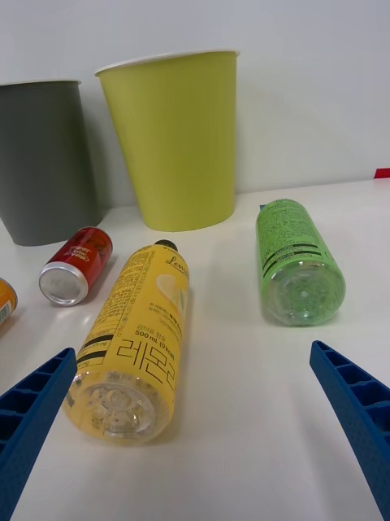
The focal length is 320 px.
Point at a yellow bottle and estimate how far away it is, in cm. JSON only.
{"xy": [136, 334], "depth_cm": 18.6}
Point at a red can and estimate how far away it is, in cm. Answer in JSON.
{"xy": [75, 265], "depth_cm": 32.8}
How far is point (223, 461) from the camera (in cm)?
17.6
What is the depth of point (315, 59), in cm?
51.8
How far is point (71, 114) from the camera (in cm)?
47.2
